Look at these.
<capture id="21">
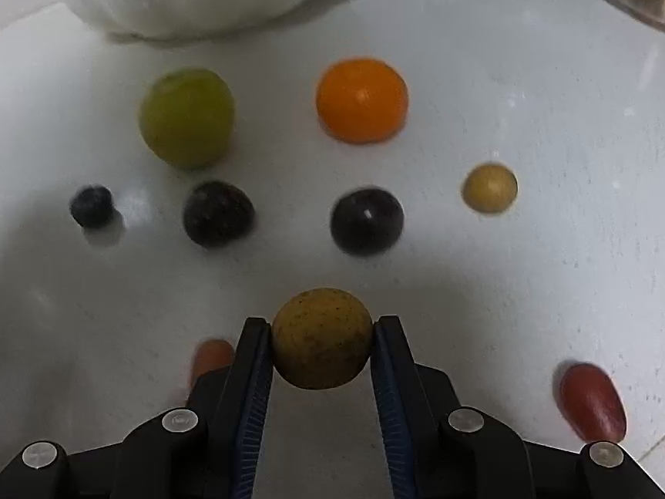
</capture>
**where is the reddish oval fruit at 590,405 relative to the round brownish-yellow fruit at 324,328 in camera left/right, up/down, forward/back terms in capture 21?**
8.6 cm to the right, then 3.6 cm down, then 1.7 cm forward.

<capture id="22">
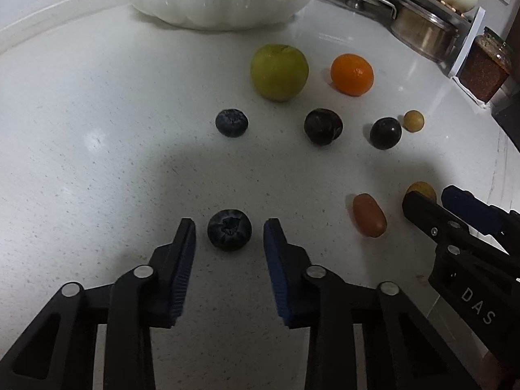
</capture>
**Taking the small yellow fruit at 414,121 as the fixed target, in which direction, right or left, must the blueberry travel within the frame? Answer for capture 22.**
Right.

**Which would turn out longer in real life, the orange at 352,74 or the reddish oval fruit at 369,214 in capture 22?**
The orange.

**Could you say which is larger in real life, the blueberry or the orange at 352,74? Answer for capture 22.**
The orange.

